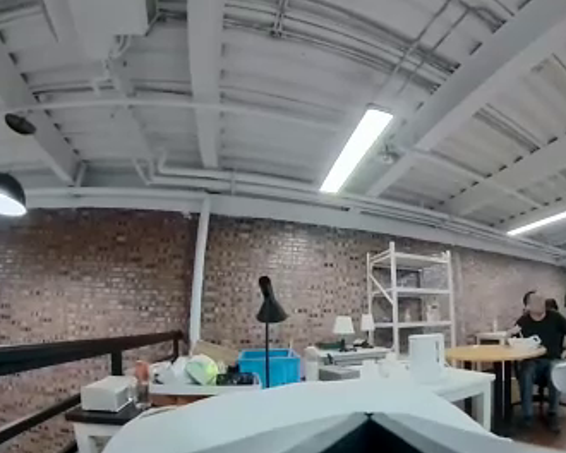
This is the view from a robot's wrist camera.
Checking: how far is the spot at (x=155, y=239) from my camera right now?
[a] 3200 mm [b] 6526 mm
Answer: a
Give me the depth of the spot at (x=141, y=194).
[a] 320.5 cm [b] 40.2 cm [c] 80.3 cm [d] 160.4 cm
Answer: a
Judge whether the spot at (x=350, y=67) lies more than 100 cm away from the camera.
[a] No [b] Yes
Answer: b
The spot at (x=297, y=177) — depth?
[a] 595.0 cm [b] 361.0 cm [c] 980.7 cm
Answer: b
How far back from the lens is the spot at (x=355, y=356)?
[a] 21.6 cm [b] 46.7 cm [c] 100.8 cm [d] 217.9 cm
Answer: d
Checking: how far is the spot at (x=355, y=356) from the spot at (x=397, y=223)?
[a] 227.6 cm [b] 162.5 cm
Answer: a
